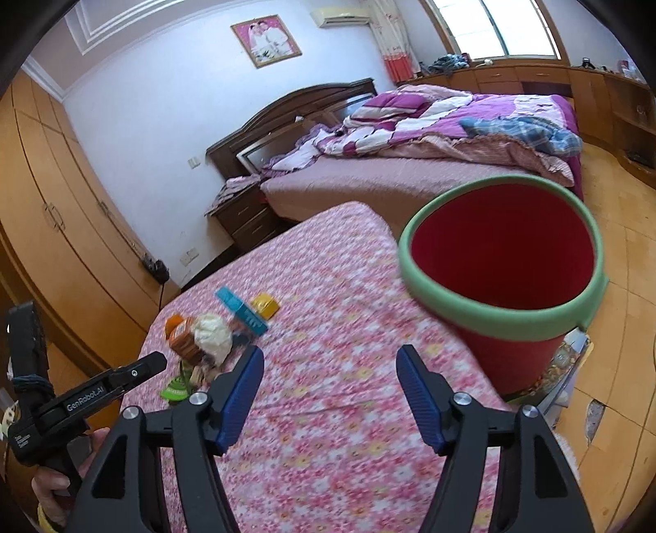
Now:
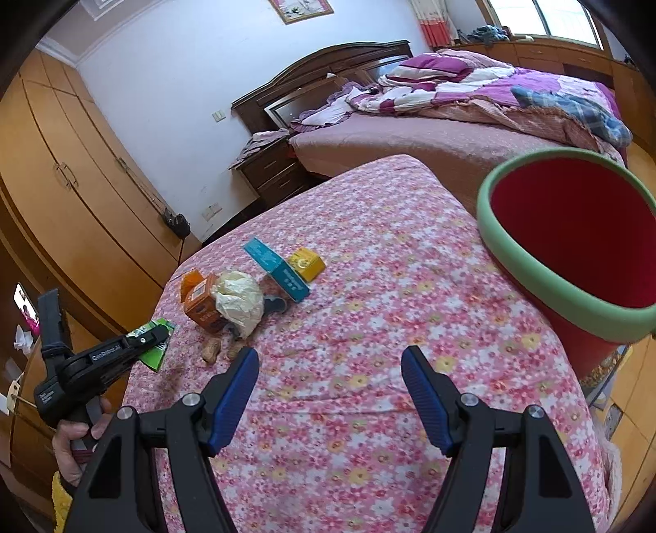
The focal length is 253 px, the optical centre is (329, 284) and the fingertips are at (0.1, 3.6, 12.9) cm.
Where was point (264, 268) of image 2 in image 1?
[232, 310]
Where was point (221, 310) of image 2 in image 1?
[198, 344]
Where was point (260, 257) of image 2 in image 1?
[228, 302]
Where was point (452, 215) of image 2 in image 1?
[381, 255]
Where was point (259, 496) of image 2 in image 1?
[231, 486]
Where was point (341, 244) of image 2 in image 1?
[293, 288]
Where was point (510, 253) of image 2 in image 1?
[416, 283]
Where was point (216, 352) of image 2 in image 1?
[200, 378]
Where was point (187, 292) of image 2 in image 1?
[170, 332]
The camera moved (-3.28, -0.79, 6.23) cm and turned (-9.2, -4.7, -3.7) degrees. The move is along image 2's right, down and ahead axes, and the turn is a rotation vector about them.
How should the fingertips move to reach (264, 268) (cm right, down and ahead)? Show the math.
In image 1: (232, 310)
Lens distortion: too large to triangulate
Depth ≈ 22.6 cm
Right of the camera = (x − centre x) × depth / focal length = (264 − 329) × 22.6 / 253 = -5.8 cm
Down from the camera = (y − centre y) × depth / focal length = (268 − 284) × 22.6 / 253 = -1.4 cm
Offset = (right, down, depth) − fingertips = (-5.8, -1.4, 22.6) − (0.1, 3.6, 12.9) = (-5.9, -5.0, 9.7) cm
If I closed now, would that point be between the fingertips? no
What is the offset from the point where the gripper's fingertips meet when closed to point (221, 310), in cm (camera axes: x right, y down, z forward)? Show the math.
In image 1: (198, 344)
Lens distortion: too large to triangulate
Depth ≈ 22.2 cm
Right of the camera ≈ -10.2 cm
Down from the camera ≈ 2.4 cm
Offset = (right, down, depth) − fingertips = (-10.2, 2.4, 22.2) − (0.1, 3.6, 12.9) = (-10.3, -1.2, 9.3) cm
If I closed now, would that point be between the fingertips? no
